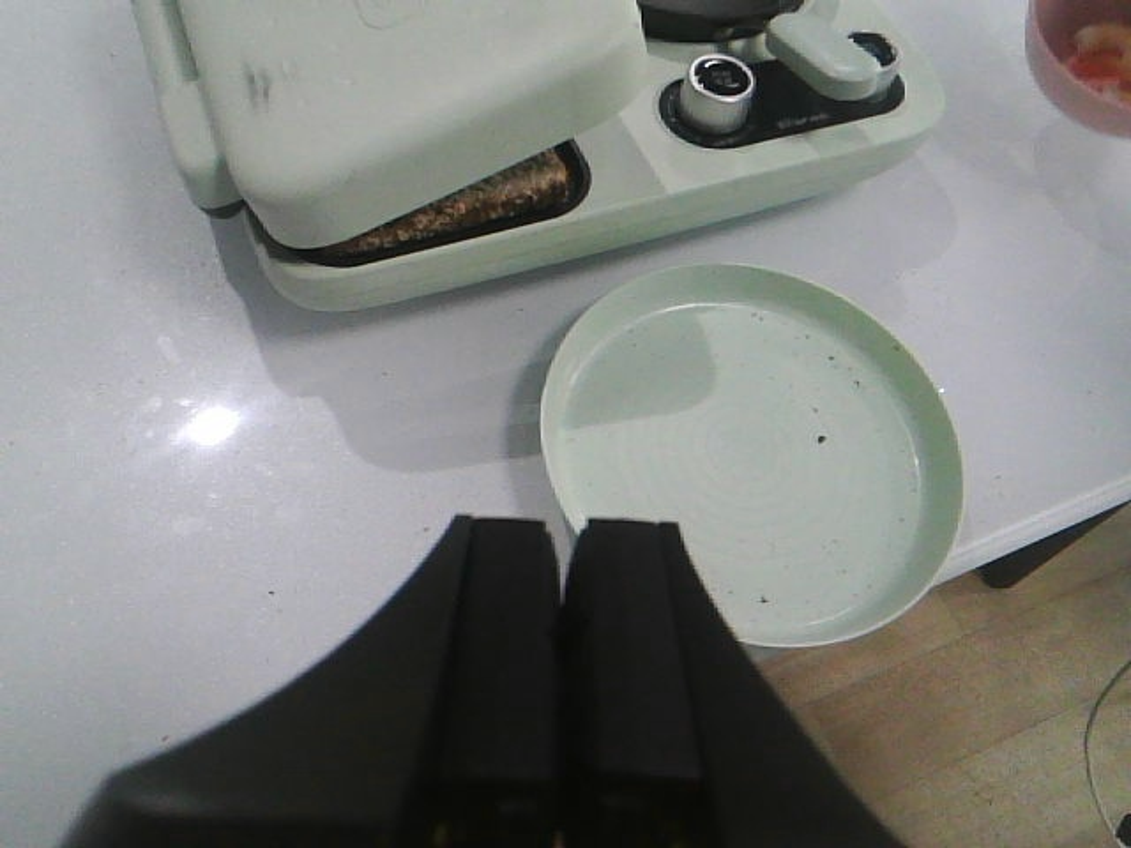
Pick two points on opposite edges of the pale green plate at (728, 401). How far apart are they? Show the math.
Real size ≈ 18.1 cm
Opposite edges: (575, 325), (939, 566)
Apparent size = √((939 - 575)² + (566 - 325)²) = 437 px
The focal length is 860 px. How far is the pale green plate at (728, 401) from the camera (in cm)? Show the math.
Distance = focal length · real size / apparent size = 860 · 18.1 / 437 = 35.6 cm
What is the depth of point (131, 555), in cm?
33.6
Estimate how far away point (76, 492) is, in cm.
34.6
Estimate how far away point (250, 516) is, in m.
0.35
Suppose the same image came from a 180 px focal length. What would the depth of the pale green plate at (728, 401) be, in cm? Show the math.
Distance = focal length · real size / apparent size = 180 · 18.1 / 437 = 7.5 cm
